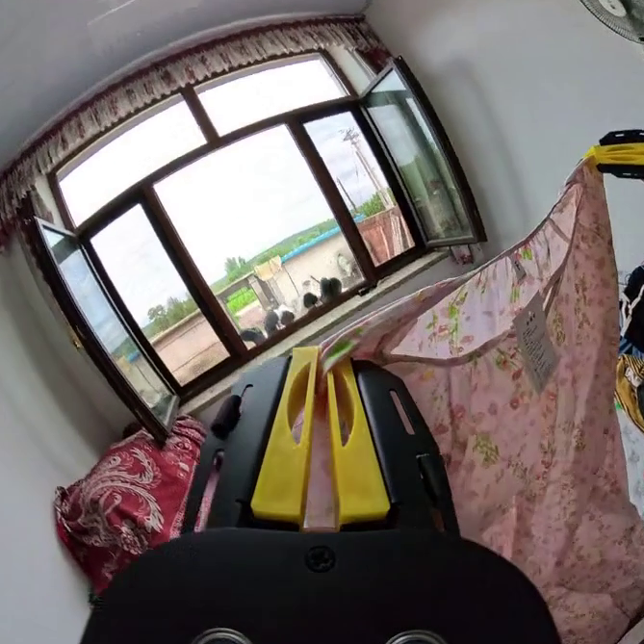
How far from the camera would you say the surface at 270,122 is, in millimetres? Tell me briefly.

From where the picture was taken, the surface at 270,122 is about 1811 millimetres away.

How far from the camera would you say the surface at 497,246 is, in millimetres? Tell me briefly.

From where the picture was taken, the surface at 497,246 is about 2055 millimetres away.

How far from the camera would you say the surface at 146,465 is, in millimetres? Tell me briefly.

From where the picture was taken, the surface at 146,465 is about 1148 millimetres away.

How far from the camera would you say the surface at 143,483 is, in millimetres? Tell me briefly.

From where the picture was taken, the surface at 143,483 is about 1038 millimetres away.

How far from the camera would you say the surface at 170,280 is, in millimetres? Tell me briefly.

From where the picture was taken, the surface at 170,280 is about 1900 millimetres away.

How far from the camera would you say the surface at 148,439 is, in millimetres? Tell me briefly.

From where the picture was taken, the surface at 148,439 is about 1318 millimetres away.

